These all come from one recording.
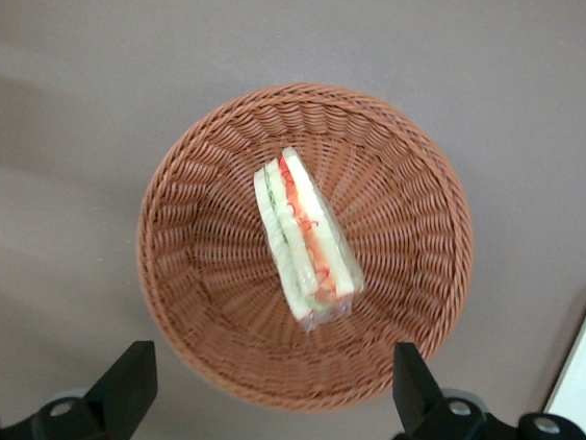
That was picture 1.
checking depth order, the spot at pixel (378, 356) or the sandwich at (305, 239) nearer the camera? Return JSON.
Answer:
{"value": "sandwich at (305, 239)"}
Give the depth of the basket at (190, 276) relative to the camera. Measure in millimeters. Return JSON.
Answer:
{"value_mm": 398}
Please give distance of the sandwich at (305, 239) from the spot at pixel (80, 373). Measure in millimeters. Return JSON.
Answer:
{"value_mm": 314}
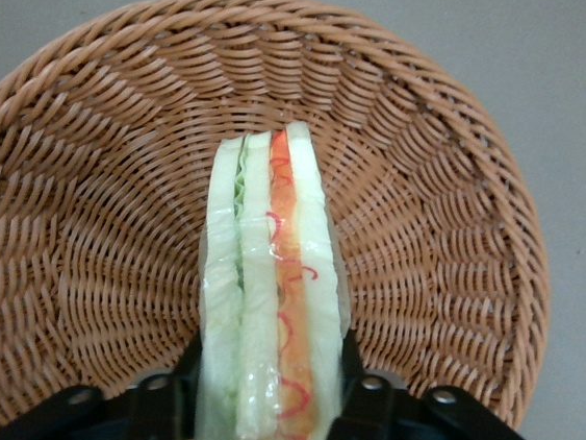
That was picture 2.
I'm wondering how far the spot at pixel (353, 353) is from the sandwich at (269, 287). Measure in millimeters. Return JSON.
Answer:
{"value_mm": 36}
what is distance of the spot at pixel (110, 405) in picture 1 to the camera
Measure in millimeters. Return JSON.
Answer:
{"value_mm": 116}
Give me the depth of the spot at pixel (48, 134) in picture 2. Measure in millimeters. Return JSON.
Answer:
{"value_mm": 194}
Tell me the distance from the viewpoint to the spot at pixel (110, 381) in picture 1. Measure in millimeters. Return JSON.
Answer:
{"value_mm": 120}
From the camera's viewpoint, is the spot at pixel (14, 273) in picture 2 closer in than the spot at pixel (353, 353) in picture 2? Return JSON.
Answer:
{"value": false}
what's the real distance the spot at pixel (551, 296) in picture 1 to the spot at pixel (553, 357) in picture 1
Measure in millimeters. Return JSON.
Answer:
{"value_mm": 67}
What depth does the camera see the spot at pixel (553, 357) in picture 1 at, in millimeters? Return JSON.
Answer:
{"value_mm": 412}
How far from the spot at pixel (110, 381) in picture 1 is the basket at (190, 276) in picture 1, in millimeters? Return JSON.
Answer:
{"value_mm": 282}
